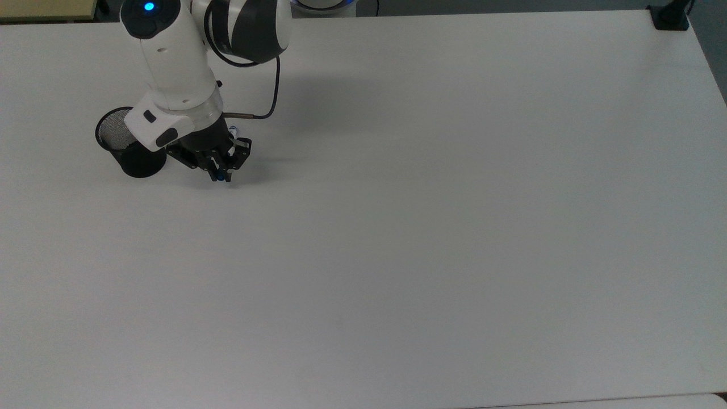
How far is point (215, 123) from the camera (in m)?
0.722
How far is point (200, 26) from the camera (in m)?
0.636
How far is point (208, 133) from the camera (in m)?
0.722
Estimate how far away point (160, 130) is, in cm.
66.4
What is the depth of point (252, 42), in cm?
63.2
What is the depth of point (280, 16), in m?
0.634
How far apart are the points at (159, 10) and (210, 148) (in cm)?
23.0
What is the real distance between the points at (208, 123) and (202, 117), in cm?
1.6
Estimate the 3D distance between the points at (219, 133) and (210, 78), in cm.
10.0
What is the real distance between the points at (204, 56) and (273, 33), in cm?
9.0
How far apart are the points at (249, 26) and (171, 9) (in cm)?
9.2
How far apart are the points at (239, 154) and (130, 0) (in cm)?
28.4
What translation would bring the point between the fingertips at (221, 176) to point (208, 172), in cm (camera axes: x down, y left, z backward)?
-0.5, 1.7, 2.3
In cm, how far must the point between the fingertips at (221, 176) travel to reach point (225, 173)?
3.2
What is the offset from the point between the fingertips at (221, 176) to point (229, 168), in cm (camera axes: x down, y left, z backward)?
-1.0, -2.3, 3.4
